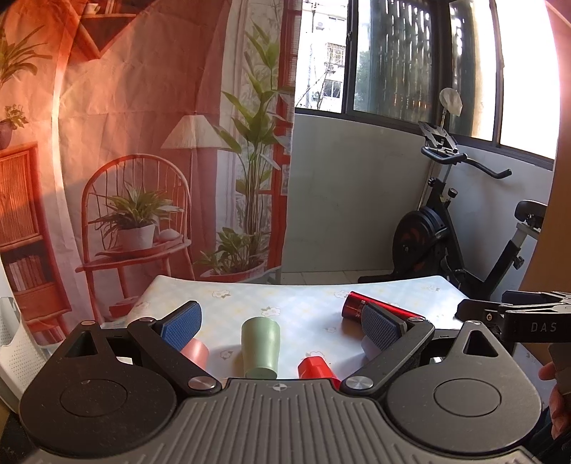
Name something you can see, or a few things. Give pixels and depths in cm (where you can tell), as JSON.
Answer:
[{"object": "flower-print table", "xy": [303, 303], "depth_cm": 61.0}, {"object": "printed backdrop", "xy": [143, 143], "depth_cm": 71.2}, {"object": "exercise bike", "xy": [439, 209], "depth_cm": 119.9}, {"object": "green cup", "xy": [259, 348], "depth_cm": 39.7}, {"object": "pink cup", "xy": [195, 352]}, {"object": "red cup", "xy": [316, 368], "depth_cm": 36.6}]

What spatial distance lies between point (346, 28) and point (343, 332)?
1.68m

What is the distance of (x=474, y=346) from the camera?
0.241 feet

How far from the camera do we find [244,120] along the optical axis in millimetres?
935

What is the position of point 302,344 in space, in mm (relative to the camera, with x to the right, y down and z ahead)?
(39, 196, 480)

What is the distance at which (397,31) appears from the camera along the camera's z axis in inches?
49.95

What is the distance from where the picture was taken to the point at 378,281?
1590 mm

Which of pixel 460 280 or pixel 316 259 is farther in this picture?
pixel 316 259

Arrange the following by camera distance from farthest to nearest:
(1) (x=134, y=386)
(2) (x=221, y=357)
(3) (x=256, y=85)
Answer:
1. (3) (x=256, y=85)
2. (2) (x=221, y=357)
3. (1) (x=134, y=386)

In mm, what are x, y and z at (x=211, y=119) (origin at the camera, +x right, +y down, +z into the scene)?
(-245, -428, 843)

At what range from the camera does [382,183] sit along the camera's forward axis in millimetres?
1531

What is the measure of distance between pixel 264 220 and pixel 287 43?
0.81m

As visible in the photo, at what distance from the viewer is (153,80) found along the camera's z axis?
2.118 feet

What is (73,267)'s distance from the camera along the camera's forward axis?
2.168 feet

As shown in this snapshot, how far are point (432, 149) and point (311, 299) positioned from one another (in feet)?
3.08

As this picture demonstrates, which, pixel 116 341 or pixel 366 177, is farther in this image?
pixel 366 177

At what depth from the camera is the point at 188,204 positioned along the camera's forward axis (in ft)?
2.99

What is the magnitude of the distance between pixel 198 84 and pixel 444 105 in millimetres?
1487
